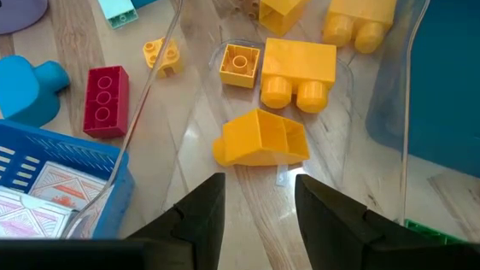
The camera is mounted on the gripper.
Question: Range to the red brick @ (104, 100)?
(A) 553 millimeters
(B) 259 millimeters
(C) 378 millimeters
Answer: B

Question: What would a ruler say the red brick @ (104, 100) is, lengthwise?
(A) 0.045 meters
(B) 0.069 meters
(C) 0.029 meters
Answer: B

